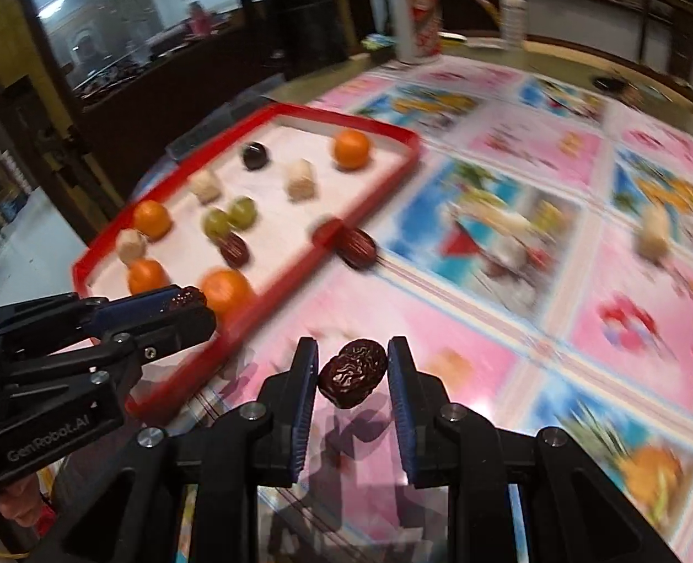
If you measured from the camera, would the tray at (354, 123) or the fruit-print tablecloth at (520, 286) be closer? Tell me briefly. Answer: That would be the fruit-print tablecloth.
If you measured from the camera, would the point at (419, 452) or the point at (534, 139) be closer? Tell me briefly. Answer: That would be the point at (419, 452).
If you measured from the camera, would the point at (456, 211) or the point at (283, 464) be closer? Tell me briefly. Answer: That would be the point at (283, 464).
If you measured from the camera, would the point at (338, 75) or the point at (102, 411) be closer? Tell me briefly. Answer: That would be the point at (102, 411).
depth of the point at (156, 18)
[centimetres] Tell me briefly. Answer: Roughly 315.0 centimetres from the viewpoint.
